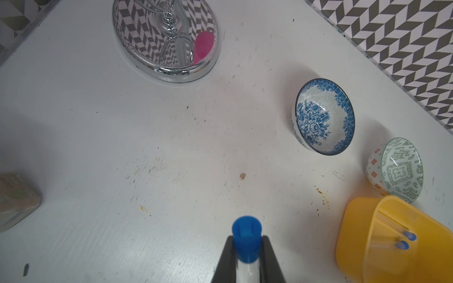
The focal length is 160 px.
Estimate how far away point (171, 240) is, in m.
0.23
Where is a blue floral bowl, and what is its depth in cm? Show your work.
Location: (323, 112)
Endpoints: (294, 105), (354, 128)
Size in the image = √((354 - 294)² + (128 - 105)²) = 64 px
True size ≈ 11.1 cm
Depth = focal length · true size / size in the image = 160 · 11.1 / 64 = 27.8 cm
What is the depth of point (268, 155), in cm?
28.8
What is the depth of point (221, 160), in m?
0.26
